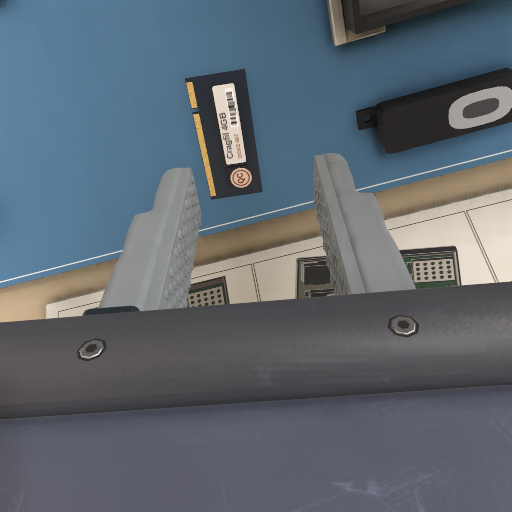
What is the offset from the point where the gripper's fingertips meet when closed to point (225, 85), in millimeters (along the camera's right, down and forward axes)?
(-15, -59, 62)

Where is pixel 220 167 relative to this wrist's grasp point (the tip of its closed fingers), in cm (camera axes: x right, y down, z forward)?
(-1.9, -2.4, 8.7)

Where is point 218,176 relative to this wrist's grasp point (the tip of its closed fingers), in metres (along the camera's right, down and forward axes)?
(-0.021, -0.019, 0.090)

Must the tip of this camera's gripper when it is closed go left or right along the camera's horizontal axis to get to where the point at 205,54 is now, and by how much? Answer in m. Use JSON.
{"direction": "left", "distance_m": 0.024}

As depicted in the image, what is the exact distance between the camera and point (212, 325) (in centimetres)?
7.6

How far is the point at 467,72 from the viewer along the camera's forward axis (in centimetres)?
22.9

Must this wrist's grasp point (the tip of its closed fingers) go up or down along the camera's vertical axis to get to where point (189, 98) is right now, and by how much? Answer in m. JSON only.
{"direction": "up", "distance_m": 0.054}

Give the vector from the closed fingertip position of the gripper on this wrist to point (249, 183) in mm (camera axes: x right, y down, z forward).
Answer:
(-3, -16, 93)

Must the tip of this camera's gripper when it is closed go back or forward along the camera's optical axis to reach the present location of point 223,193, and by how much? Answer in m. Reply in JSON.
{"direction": "forward", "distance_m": 0.097}

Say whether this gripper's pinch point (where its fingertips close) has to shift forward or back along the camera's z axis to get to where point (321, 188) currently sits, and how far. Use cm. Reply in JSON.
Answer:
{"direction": "back", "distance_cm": 2.4}

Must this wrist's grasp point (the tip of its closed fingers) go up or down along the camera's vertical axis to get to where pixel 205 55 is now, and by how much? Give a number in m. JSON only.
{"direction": "up", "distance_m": 0.071}

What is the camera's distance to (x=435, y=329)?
0.070m

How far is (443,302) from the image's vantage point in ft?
0.244

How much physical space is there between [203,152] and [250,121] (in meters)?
0.030

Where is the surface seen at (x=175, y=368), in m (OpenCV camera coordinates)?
(-0.012, 0.017, 0.069)

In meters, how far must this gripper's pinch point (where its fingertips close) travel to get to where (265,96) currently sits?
0.088

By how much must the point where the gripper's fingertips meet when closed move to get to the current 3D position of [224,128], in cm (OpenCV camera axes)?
(-1.6, -4.2, 7.4)

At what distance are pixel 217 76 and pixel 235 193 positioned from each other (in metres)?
0.065

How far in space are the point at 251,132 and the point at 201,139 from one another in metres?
0.027

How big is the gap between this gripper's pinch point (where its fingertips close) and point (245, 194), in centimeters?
9.9
